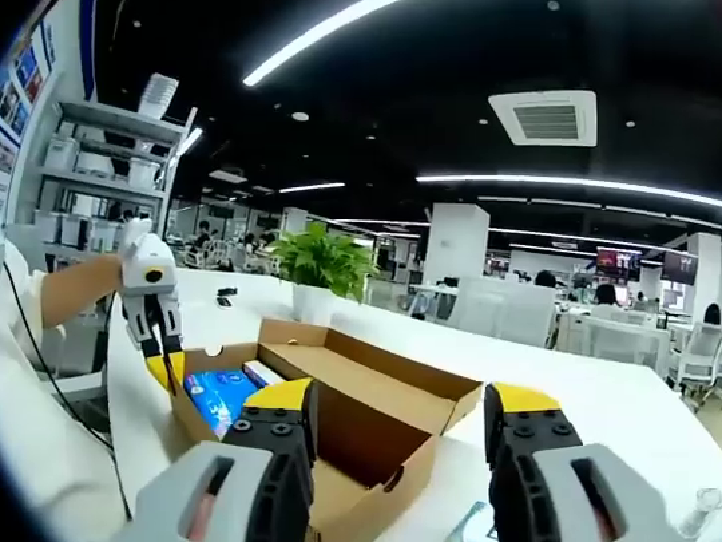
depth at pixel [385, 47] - 178 centimetres
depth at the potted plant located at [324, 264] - 88 centimetres
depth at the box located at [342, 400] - 29 centimetres
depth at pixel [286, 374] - 36 centimetres
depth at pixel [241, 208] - 547 centimetres
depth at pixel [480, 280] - 123 centimetres
